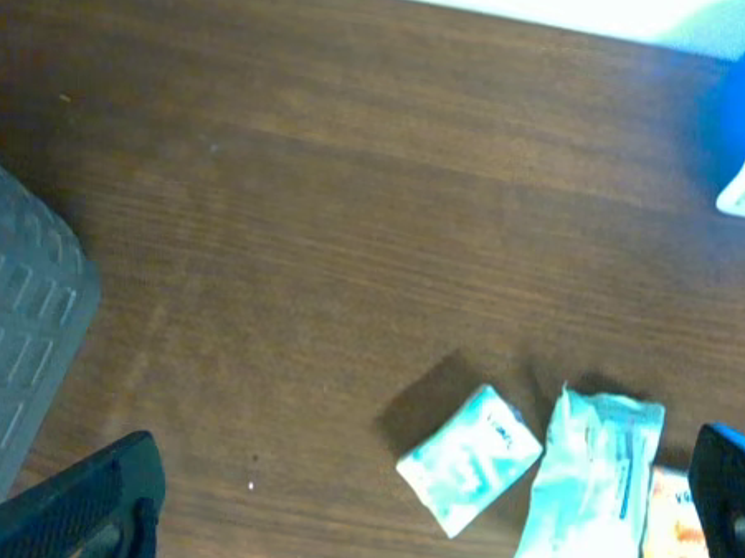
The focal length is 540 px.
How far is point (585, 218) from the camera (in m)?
0.40
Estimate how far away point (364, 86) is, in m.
0.43
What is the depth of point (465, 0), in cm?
44.8
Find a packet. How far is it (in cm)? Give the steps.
Position in the image: (471, 459)
Edge pixels: (422, 503), (519, 416)
Apparent size = √((519 − 422)² + (503 − 416)²) = 130 px
Physical size ≈ 7.7 cm
Distance = focal length × physical size / apparent size = 540 × 7.7 / 130 = 32.0 cm
